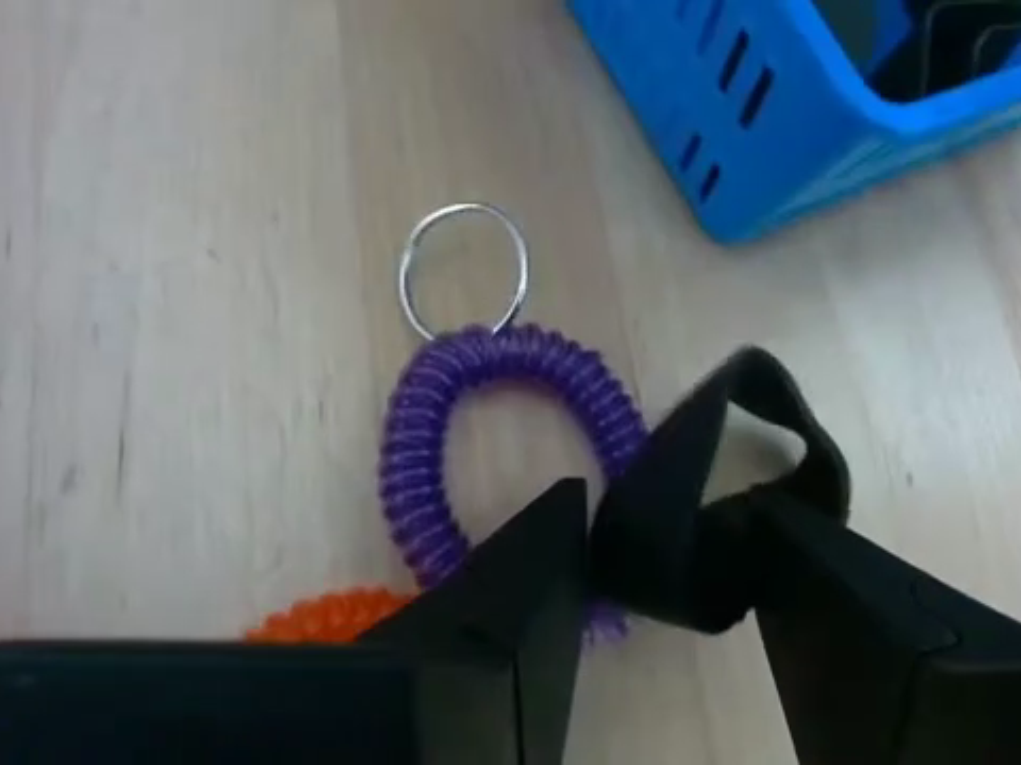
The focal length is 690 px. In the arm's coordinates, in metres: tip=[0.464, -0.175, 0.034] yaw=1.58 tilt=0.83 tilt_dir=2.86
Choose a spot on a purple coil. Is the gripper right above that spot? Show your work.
Purple coil: pixel (603, 406)
Going straight down, the gripper lands at: (659, 518)
Offset right in the picture ≈ -0.003 m
Offset up in the picture ≈ 0.027 m
Picture right, in the arm's axes = (cos(yaw), sin(yaw)) = (cos(1.58), sin(1.58)) = (-0.009, 1.000)
Picture up, in the arm's axes = (-sin(yaw), cos(yaw)) = (-1.000, -0.009)
Move = offset right × picture right + offset up × picture up = -0.003 × (-0.009, 1.000) + 0.027 × (-1.000, -0.009) = (-0.027, -0.003) m
New position = tip + move = (0.464, -0.175) + (-0.027, -0.003) = (0.437, -0.178) m
Distance to move = √((-0.027)² + (-0.003)²) = 0.027 m
Lined up (within 0.02 m)? 0.027 ≥ 0.02, so no
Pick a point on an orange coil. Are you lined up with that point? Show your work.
Orange coil: pixel (326, 619)
Going straight down, the gripper lands at: (659, 518)
Offset right in the picture ≈ -0.049 m
Offset up in the picture ≈ -0.014 m
Picture right, in the arm's axes = (cos(yaw), sin(yaw)) = (cos(1.58), sin(1.58)) = (-0.009, 1.000)
Picture up, in the arm's axes = (-sin(yaw), cos(yaw)) = (-1.000, -0.009)
Move = offset right × picture right + offset up × picture up = -0.049 × (-0.009, 1.000) + (-0.014) × (-1.000, -0.009) = (0.014, -0.049) m
New position = tip + move = (0.464, -0.175) + (0.014, -0.049) = (0.478, -0.224) m
Distance to move = √(0.014² + (-0.049)²) = 0.051 m
Lined up (within 0.02 m)? 0.051 ≥ 0.02, so no
